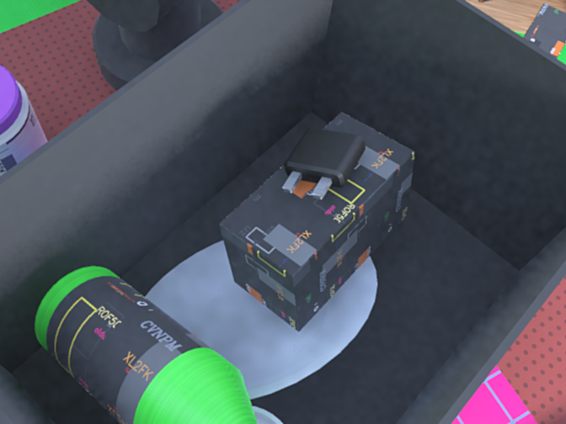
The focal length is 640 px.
> Compare the depth of the box at <314, 233> and the spot at pixel <444, 280>. Which is farther? Reply in plain English.
Of the two, the box at <314, 233> and the spot at pixel <444, 280>, the farther is the spot at pixel <444, 280>.
> From the viewpoint of this shot, is the charger at <323, 160> under 33 centimeters away?
No.
> Which has the larger depth value, the spot at pixel <513, 295> or the spot at pixel <547, 46>? Reply in plain English.
Of the spot at pixel <513, 295> and the spot at pixel <547, 46>, the camera is farther from the spot at pixel <547, 46>.
> Compute the depth difference, the spot at pixel <120, 37> minus the spot at pixel <332, 337>. Answer in centimeters. Reply in plain English.
Relative to the spot at pixel <332, 337>, the spot at pixel <120, 37> is further back by 19.1 centimeters.
